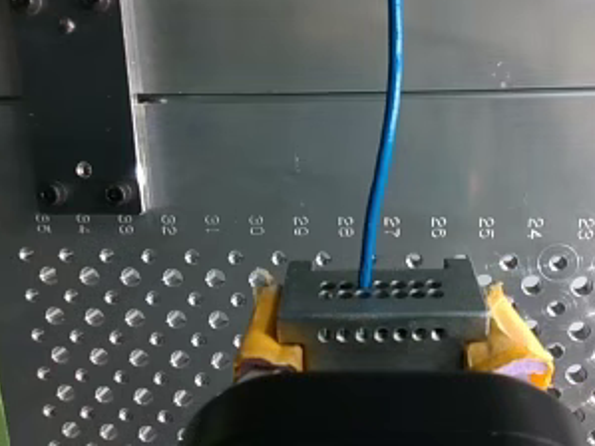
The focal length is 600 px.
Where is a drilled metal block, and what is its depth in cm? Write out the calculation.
Location: (400, 325)
Edges: (279, 314), (486, 314)
Span in pixels = 486 - 279 = 207 px
Real span: about 4.1 cm
Distance from the camera = focal length * real span / span in pixels = 600 * 4.1 / 207 = 11.9 cm
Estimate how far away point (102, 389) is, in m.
0.294
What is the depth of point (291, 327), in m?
0.119
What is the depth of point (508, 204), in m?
0.249
